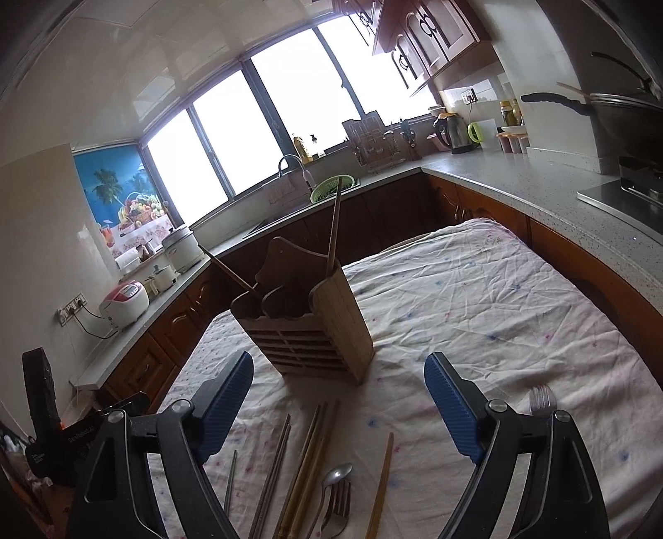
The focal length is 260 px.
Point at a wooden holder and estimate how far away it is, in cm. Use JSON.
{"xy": [307, 324], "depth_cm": 26.4}
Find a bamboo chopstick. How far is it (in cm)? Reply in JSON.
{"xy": [381, 502], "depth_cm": 16.0}
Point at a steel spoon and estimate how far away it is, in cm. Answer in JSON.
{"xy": [339, 472], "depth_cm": 19.3}
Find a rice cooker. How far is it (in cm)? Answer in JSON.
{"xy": [180, 244], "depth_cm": 156.1}
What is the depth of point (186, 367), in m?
0.514
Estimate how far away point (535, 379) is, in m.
0.185
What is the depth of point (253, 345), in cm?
47.5
